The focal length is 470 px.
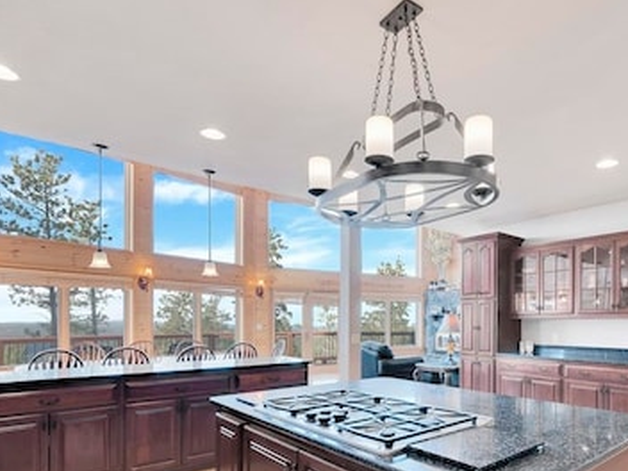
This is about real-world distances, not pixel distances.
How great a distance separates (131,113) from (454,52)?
7.21ft

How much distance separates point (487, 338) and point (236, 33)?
4.74 m

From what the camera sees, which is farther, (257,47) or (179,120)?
(179,120)

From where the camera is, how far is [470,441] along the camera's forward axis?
62.0 inches

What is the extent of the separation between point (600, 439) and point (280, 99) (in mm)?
2579

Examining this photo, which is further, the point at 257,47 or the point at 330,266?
the point at 330,266

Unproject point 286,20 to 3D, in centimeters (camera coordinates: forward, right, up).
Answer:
(231, -10, 96)

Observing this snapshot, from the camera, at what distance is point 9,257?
7682 millimetres

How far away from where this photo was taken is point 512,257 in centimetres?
594

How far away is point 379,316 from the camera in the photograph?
1170 centimetres

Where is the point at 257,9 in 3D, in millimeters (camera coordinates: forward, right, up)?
(2265, -217, 977)

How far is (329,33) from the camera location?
2362 millimetres

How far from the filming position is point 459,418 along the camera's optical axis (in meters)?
1.89

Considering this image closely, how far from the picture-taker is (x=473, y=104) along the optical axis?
9.62 feet

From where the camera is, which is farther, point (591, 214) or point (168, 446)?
point (591, 214)

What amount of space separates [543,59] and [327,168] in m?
1.26

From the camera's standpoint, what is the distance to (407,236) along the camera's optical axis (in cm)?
1236

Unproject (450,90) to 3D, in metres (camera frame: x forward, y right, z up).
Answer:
(2.77, 0.82, 0.85)

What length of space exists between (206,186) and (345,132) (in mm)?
6366

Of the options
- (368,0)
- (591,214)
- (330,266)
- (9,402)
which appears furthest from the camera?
(330,266)

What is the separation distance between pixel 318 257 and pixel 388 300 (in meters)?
2.43

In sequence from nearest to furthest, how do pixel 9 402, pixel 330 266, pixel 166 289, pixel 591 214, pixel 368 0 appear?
pixel 368 0, pixel 9 402, pixel 591 214, pixel 166 289, pixel 330 266

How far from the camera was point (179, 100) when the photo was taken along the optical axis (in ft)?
10.7
